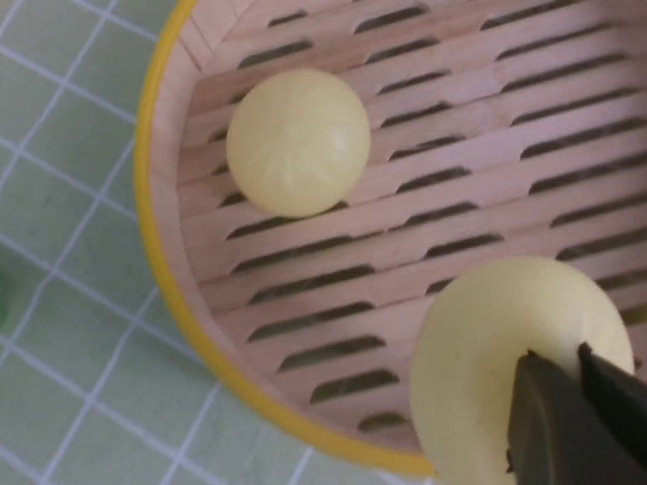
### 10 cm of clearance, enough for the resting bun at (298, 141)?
Yes

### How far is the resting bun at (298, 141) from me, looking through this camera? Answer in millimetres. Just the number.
224

